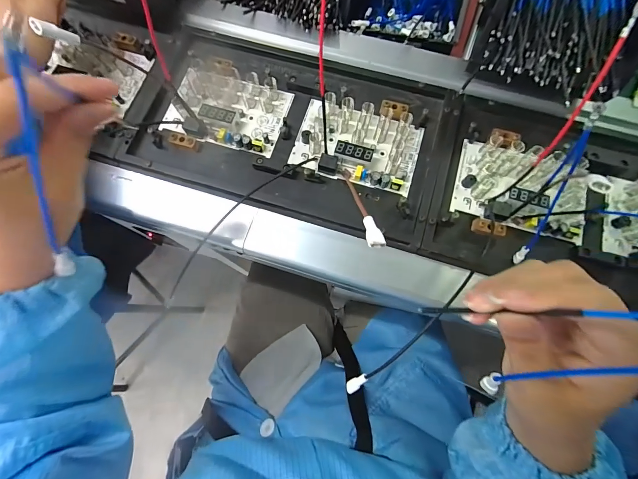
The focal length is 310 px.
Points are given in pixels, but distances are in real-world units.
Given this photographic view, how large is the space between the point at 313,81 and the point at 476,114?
0.628ft

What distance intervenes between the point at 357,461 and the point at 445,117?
0.37 metres

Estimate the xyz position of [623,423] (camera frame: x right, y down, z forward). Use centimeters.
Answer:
(36.3, 22.0, 36.4)

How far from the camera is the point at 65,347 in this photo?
0.23 meters

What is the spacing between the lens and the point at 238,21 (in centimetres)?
38.4

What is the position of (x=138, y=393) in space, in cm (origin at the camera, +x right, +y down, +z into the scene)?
(-58.9, 50.4, 99.6)

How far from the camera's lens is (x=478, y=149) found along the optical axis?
1.125ft

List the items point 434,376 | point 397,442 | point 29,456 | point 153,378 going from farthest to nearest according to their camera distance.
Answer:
point 153,378 → point 434,376 → point 397,442 → point 29,456

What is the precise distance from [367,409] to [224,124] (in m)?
0.39

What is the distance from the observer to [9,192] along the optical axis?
0.487 feet

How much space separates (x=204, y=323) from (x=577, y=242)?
0.98 meters

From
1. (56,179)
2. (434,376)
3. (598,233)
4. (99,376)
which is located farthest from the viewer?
(434,376)

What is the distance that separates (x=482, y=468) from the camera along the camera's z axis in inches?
8.95

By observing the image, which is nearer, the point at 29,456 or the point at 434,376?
the point at 29,456

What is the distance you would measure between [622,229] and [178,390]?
1.15 m

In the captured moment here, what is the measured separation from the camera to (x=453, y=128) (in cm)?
34.1

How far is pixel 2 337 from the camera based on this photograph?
177 mm

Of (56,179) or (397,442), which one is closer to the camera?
(56,179)

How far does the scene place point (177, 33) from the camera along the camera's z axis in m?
0.38

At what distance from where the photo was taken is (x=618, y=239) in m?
0.32

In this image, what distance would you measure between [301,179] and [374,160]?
0.08 meters

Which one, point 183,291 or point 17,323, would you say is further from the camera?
point 183,291

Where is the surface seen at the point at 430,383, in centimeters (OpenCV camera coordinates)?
(15.8, 20.4, 43.2)
